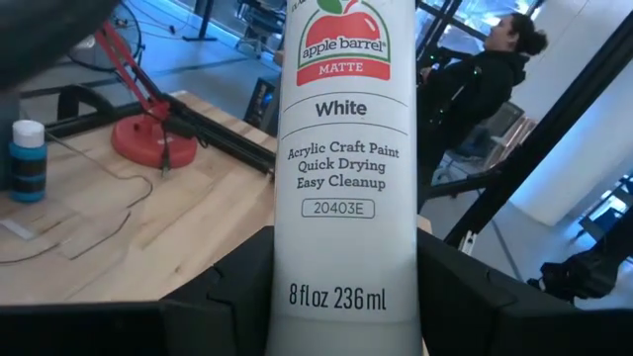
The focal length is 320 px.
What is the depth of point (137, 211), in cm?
47.0
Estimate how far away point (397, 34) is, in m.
0.097
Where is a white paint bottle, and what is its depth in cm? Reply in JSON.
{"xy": [343, 312], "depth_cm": 7.6}
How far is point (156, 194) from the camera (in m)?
0.515
